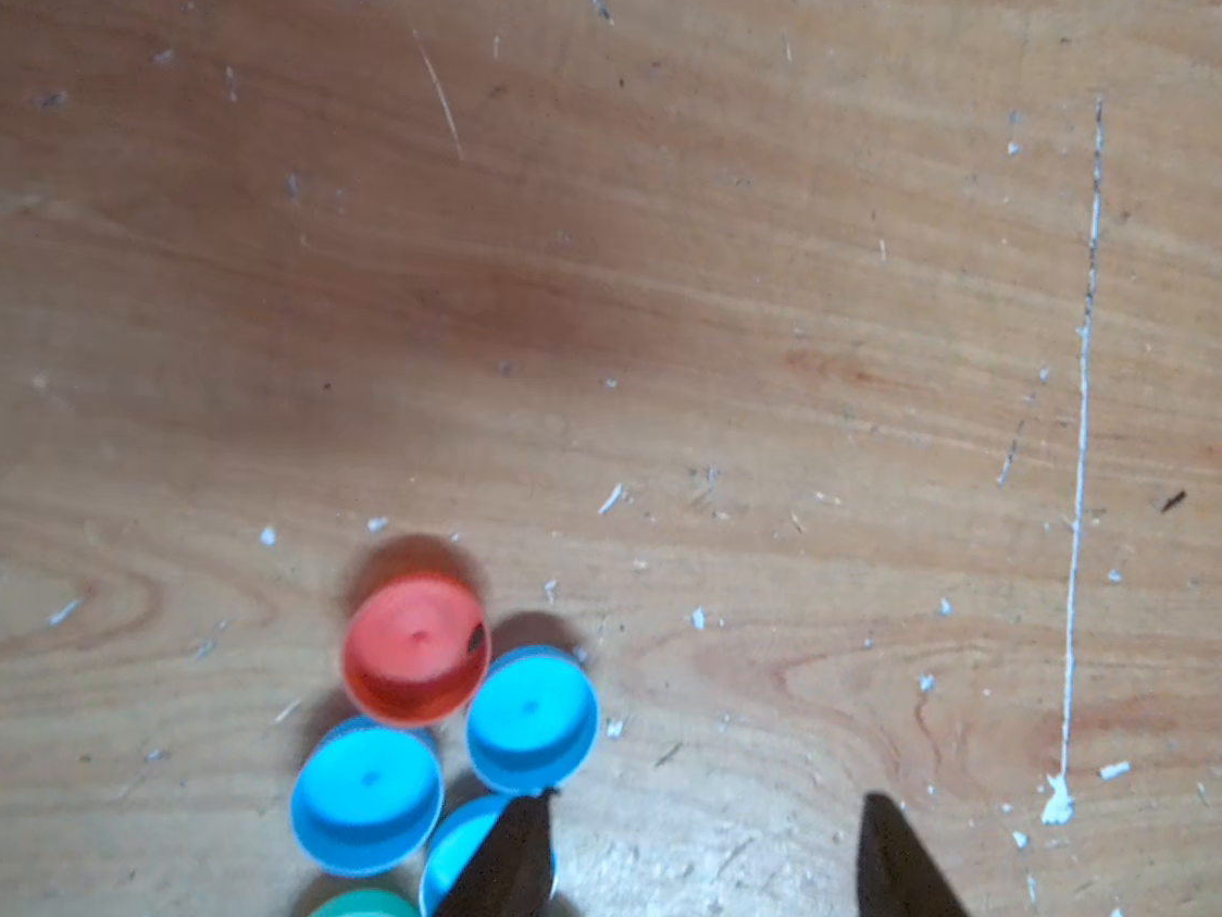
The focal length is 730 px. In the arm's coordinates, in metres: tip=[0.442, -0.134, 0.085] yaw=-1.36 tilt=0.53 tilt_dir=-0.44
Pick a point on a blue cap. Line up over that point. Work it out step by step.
Blue cap: at (535, 707)
Going straight down, the gripper lands at: (593, 654)
Offset right in the picture ≈ -0.013 m
Offset up in the picture ≈ -0.007 m
Picture right, in the arm's axes = (cos(yaw), sin(yaw)) = (cos(-1.36), sin(-1.36)) = (0.209, -0.978)
Picture up, in the arm's axes = (-sin(yaw), cos(yaw)) = (0.978, 0.209)
Move = offset right × picture right + offset up × picture up = -0.013 × (0.209, -0.978) + (-0.007) × (0.978, 0.209) = (-0.010, 0.011) m
New position = tip + move = (0.442, -0.134) + (-0.010, 0.011) = (0.432, -0.123) m
Length of the move = √((-0.010)² + 0.011²) = 0.015 m
Lined up already (within 0.02 m)? 0.015 < 0.02, so yes
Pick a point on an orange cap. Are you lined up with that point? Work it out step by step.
Orange cap: at (412, 667)
Going straight down, the gripper lands at: (593, 654)
Offset right in the picture ≈ -0.036 m
Offset up in the picture ≈ 0.003 m
Picture right, in the arm's axes = (cos(yaw), sin(yaw)) = (cos(-1.36), sin(-1.36)) = (0.209, -0.978)
Picture up, in the arm's axes = (-sin(yaw), cos(yaw)) = (0.978, 0.209)
Move = offset right × picture right + offset up × picture up = -0.036 × (0.209, -0.978) + 0.003 × (0.978, 0.209) = (-0.005, 0.036) m
New position = tip + move = (0.442, -0.134) + (-0.005, 0.036) = (0.437, -0.098) m
Length of the move = √((-0.005)² + 0.036²) = 0.036 m
Lined up (within 0.02 m)? 0.036 ≥ 0.02, so no
